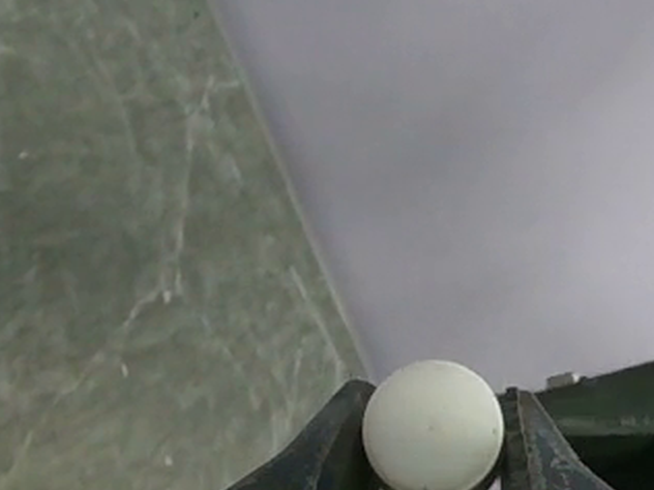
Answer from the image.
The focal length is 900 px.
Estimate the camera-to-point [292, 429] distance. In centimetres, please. 72.7 centimetres.
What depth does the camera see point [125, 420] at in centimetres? 60.4 centimetres.
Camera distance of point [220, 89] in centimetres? 82.5 centimetres.
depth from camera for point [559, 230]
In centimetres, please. 78.0 centimetres.
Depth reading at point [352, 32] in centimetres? 85.1 centimetres.
